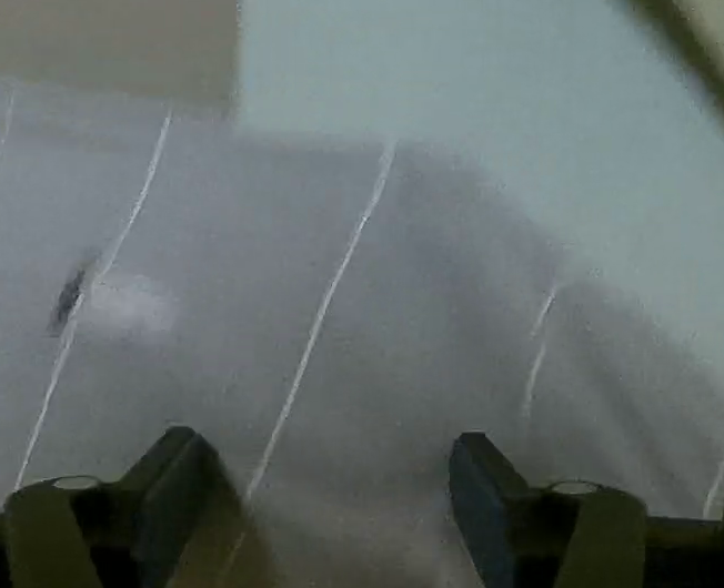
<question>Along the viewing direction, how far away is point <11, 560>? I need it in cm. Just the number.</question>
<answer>8.0</answer>
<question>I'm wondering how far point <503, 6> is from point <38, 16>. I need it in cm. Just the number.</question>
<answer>12.6</answer>
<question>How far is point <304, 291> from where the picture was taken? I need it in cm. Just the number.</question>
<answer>16.6</answer>
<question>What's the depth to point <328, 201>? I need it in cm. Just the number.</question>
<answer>17.6</answer>
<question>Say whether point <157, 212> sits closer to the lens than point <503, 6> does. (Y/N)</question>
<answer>Y.</answer>
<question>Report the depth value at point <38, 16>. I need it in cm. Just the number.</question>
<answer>20.5</answer>
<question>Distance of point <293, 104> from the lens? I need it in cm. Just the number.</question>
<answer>18.9</answer>
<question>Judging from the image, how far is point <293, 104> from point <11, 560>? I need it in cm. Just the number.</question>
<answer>13.3</answer>
